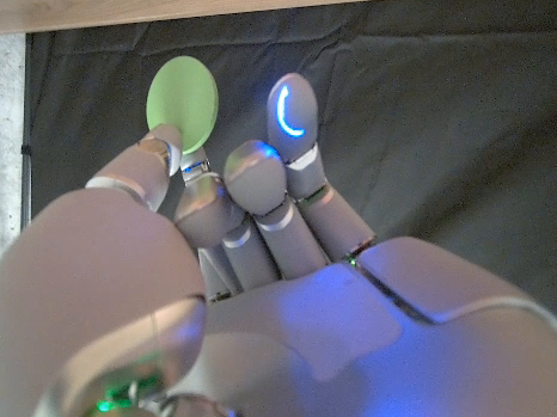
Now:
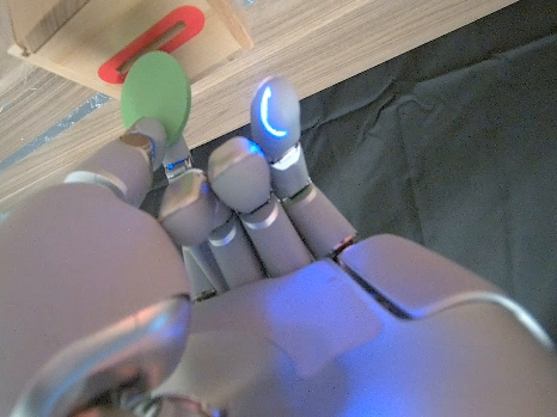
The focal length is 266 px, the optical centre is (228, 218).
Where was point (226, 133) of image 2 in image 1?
[188, 17]
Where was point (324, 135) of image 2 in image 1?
[271, 54]
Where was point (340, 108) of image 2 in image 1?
[293, 33]
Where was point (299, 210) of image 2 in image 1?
moved
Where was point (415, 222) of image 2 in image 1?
hidden
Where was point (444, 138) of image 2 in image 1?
[360, 93]
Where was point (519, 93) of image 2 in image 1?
[424, 76]
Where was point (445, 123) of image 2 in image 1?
[366, 81]
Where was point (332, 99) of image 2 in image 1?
[290, 22]
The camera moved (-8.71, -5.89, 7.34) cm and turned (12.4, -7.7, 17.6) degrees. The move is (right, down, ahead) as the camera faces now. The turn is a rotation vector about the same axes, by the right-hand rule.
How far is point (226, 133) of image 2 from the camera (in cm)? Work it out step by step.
Same point in image 1: (188, 17)
Lens distortion: small, but non-square pixels can throw off triangulation
Depth ≈ 51.5 cm
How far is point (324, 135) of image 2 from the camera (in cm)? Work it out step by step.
Same point in image 1: (271, 54)
Lens distortion: small, but non-square pixels can throw off triangulation
Depth ≈ 46.2 cm
